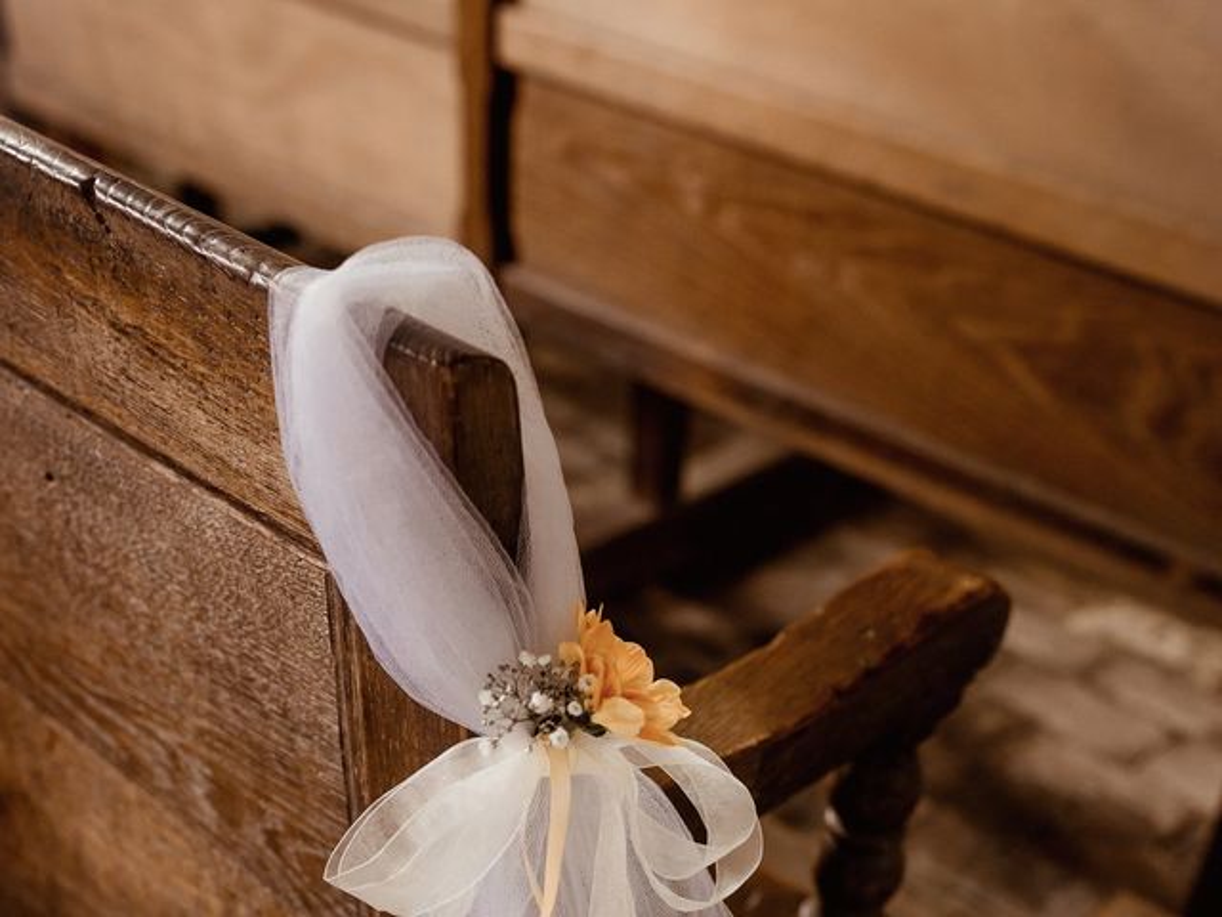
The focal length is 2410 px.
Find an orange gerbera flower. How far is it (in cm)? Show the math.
Pixel: (623, 682)
Edge pixels: (577, 608), (673, 744)
Apparent size = √((673 − 577)² + (744 − 608)²) = 166 px
Actual size ≈ 9.0 cm
Distance = focal length × actual size / apparent size = 2410 × 9.0 / 166 = 130.7 cm
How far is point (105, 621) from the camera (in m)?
1.540
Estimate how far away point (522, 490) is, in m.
1.273
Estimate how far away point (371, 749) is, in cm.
138.1
